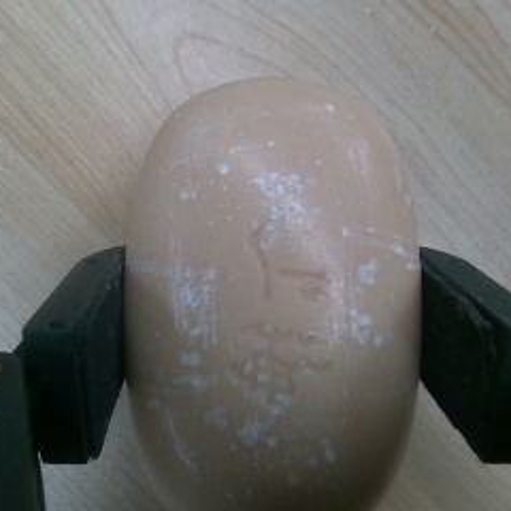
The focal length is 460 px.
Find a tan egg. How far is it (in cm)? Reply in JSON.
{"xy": [273, 262], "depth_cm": 6.9}
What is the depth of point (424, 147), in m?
0.113
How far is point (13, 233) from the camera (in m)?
0.110
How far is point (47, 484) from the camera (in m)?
0.101
